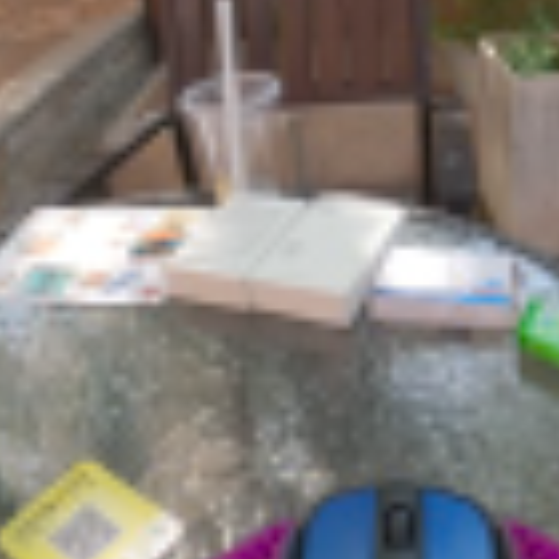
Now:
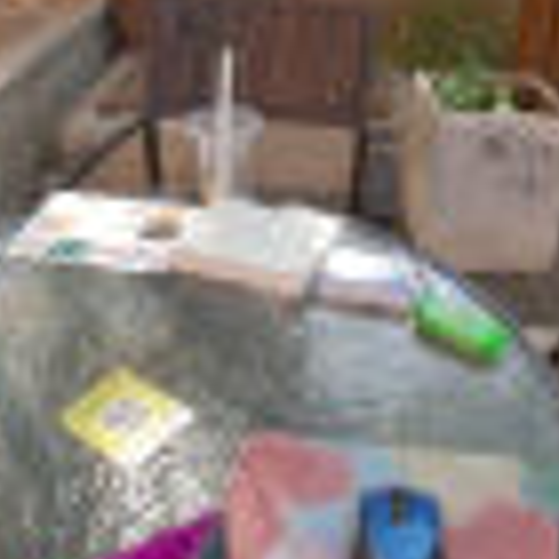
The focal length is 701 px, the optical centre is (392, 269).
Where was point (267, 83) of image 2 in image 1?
[309, 61]
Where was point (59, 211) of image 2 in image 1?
[40, 233]
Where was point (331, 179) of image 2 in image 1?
[399, 166]
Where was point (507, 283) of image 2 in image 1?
out of view
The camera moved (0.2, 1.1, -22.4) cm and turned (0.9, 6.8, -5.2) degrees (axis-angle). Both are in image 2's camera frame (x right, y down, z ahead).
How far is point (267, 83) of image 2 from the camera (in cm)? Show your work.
Same point in image 1: (309, 61)
Lens distortion: too large to triangulate
Depth by eye ≈ 140.1 cm
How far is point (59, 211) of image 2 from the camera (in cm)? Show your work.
Same point in image 1: (40, 233)
Lens distortion: too large to triangulate
Depth by eye ≈ 79.8 cm
